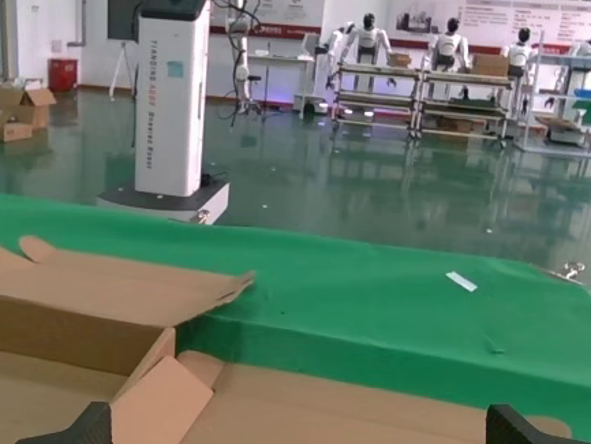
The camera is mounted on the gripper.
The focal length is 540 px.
what's the real distance point x=361, y=148 to the lid seen at x=365, y=424 ~15.7 ft
